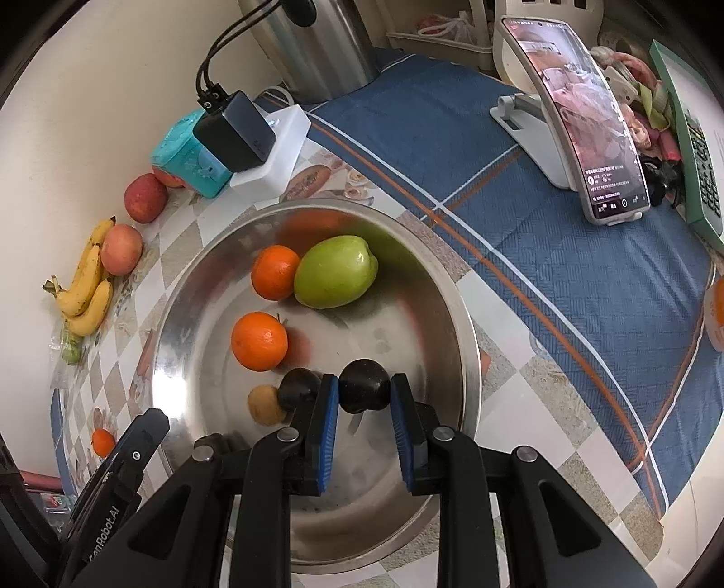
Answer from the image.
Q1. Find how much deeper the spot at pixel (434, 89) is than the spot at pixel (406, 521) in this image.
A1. roughly 4.7 inches

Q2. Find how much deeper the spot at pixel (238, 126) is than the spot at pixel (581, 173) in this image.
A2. roughly 1.9 inches

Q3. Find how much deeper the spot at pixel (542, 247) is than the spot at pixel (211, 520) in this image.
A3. roughly 3.9 inches

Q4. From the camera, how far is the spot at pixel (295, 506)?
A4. roughly 5.6 inches

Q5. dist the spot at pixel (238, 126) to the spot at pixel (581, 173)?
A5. roughly 9.5 inches

